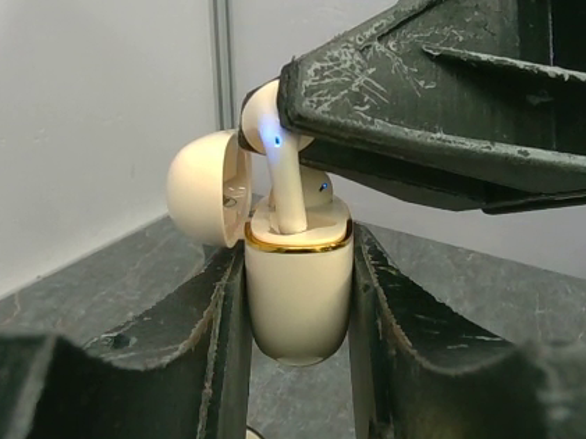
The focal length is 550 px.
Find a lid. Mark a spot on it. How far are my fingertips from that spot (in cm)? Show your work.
Where the fingertips would meet: at (304, 240), depth ≈ 14.9 cm
Lid: at (206, 191), depth ≈ 10.3 cm
Forward = object depth - fingertip depth = 10.3 - 14.9 = -4.6 cm
Right of the fingertips ≈ -1.8 cm
Down from the fingertips ≈ -1.5 cm
Straight-line distance = √(forward² + right² + down²) = √((-4.6)² + (-1.8)² + (-1.5)²) = 5.2 cm
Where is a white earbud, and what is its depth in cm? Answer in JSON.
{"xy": [290, 185], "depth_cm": 10.9}
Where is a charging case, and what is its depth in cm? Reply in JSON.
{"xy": [299, 310], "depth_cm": 10.6}
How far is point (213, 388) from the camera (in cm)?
7.2
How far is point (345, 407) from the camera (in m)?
0.514
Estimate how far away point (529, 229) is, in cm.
78.3
